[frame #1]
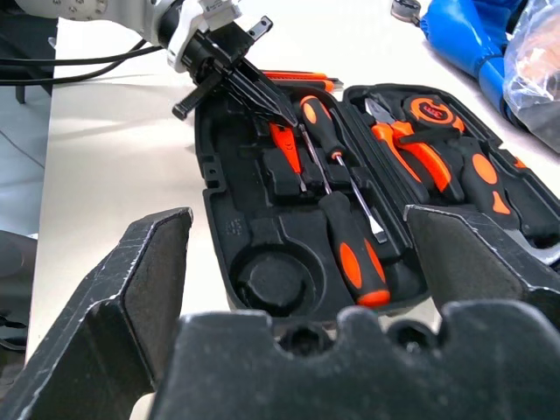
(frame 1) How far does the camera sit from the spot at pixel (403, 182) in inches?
11.0 in

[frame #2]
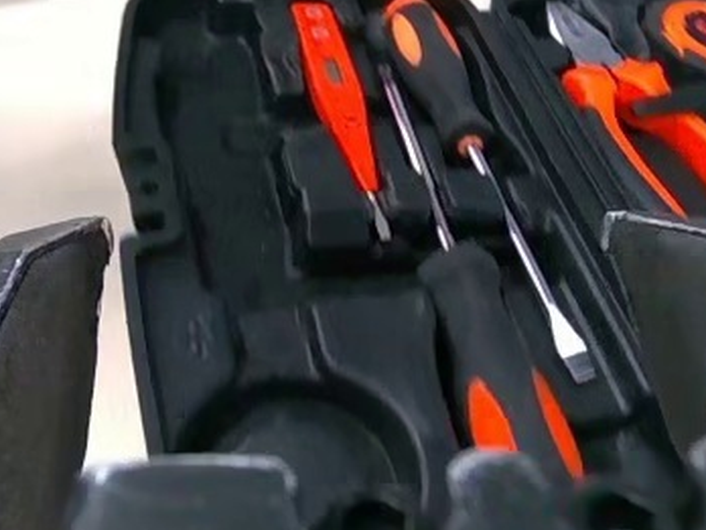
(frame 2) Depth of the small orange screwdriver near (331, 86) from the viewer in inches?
11.3 in

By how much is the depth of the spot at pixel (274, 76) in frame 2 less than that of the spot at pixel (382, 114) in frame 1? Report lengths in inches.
2.5 in

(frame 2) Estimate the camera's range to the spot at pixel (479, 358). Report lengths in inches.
8.6 in

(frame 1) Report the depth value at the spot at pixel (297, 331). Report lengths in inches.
2.0 in

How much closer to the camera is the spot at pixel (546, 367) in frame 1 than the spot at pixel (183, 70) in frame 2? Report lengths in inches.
10.0 in

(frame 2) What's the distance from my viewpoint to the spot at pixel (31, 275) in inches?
2.8 in

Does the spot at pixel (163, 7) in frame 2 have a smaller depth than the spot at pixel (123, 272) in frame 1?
no

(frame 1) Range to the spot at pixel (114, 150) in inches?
11.6 in

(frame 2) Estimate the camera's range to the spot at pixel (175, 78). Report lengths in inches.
11.5 in

